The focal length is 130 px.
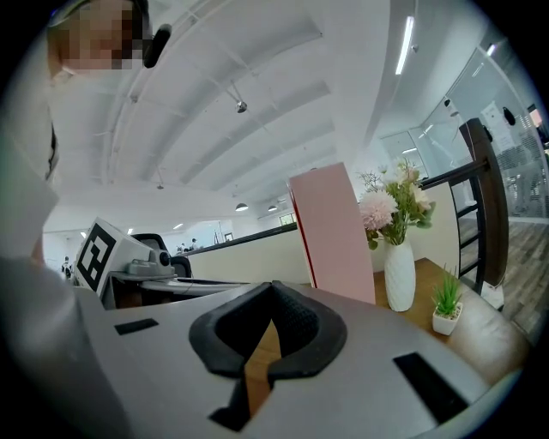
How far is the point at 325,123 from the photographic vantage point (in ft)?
9.86

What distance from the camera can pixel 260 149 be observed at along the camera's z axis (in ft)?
11.83

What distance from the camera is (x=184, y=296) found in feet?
0.27

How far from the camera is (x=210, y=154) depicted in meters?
3.30

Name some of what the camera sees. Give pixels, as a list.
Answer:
- folder [334,232]

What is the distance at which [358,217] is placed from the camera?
0.11 meters

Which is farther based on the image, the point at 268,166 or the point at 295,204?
the point at 268,166

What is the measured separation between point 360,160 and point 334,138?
145.5 centimetres

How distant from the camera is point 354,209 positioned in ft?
0.36

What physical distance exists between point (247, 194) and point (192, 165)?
269.8cm

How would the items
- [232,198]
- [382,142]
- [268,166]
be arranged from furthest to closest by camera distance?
1. [232,198]
2. [268,166]
3. [382,142]

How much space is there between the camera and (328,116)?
2782 mm

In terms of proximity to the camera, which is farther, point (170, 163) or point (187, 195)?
point (187, 195)

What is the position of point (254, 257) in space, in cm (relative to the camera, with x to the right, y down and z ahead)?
(-10.5, 22.4, 69.6)

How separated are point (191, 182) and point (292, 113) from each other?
12.894ft

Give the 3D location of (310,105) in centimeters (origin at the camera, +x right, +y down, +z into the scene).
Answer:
(90.2, -266.7, 246.2)

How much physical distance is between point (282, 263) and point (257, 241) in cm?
17.9

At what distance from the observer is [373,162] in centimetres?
229.2
